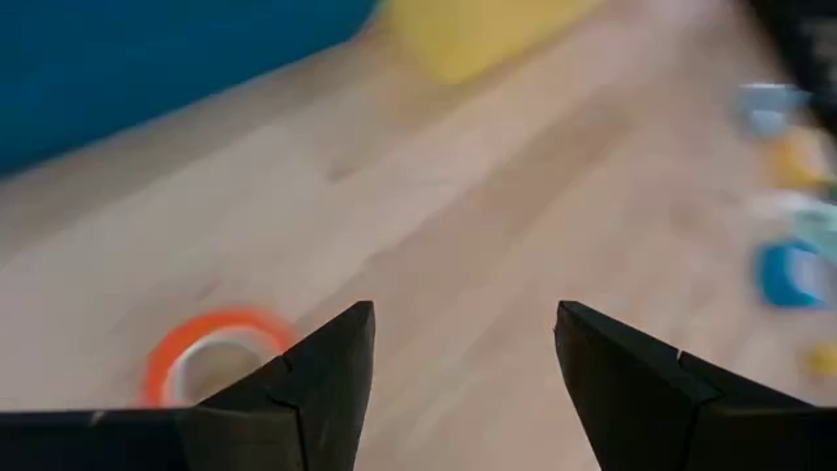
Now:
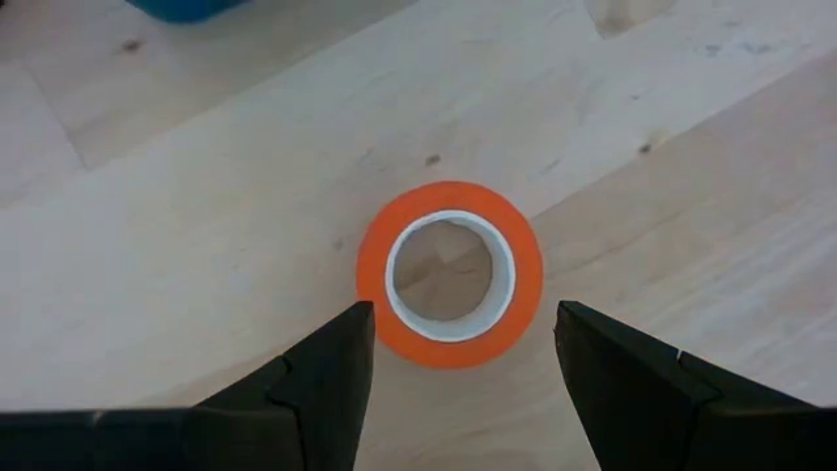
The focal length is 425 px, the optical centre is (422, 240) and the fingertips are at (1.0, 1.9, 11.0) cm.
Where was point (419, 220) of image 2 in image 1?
[198, 345]
